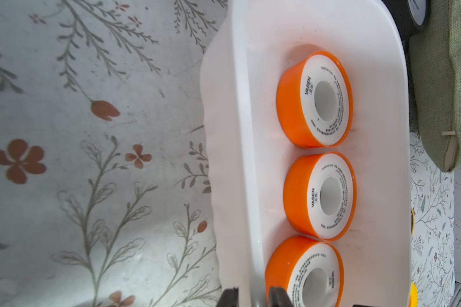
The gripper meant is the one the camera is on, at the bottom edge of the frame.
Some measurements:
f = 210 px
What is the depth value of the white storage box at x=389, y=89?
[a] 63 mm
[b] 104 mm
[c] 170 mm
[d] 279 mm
[c] 170 mm
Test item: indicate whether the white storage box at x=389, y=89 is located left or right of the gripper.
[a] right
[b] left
[a] right
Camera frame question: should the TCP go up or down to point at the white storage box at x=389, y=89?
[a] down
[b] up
[b] up
